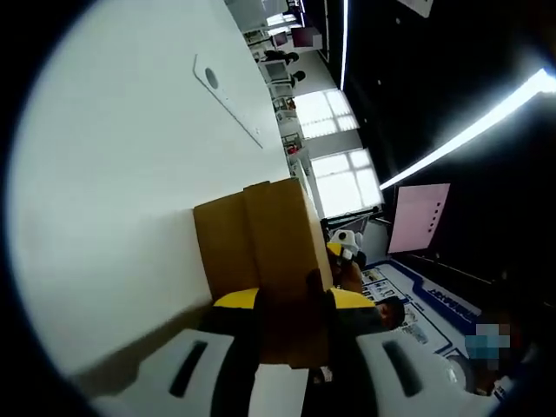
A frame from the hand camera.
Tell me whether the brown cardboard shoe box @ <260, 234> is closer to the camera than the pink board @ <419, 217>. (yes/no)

yes

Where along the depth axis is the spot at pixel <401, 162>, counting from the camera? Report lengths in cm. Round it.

around 338 cm

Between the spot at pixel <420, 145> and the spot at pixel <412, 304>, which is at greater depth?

the spot at pixel <420, 145>

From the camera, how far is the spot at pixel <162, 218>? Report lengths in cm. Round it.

around 11 cm

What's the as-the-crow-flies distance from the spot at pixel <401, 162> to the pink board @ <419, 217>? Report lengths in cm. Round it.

around 317 cm

